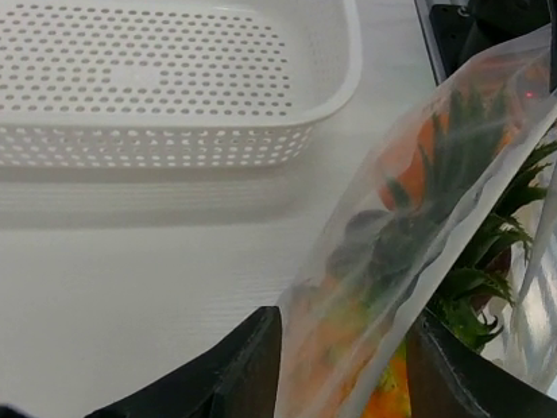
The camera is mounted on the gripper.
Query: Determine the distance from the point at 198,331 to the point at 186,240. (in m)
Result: 0.072 meters
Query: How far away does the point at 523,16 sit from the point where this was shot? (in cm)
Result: 41.1 centimeters
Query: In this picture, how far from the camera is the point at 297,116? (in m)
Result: 0.369 meters
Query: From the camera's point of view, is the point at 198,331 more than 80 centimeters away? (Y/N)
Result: N
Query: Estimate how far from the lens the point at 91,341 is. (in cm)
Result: 36.3 centimeters
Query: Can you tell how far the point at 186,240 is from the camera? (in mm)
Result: 408 millimeters
